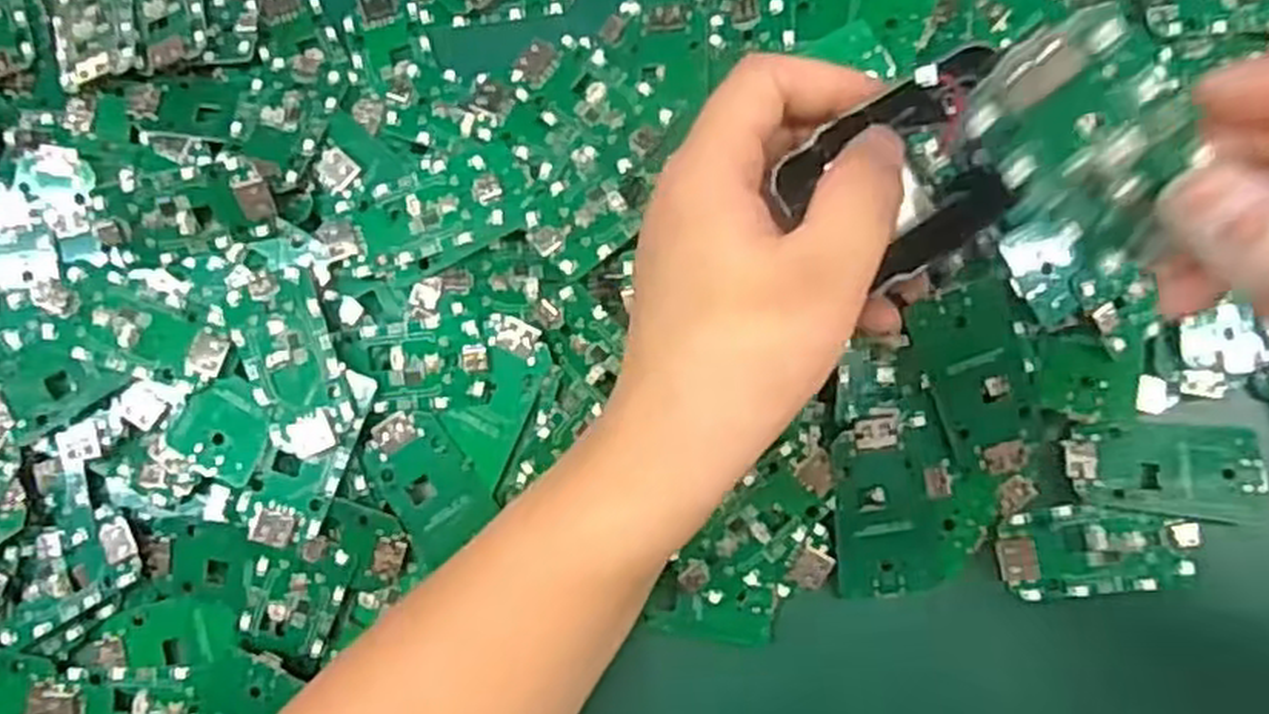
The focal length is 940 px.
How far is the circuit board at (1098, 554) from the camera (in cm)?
31.5
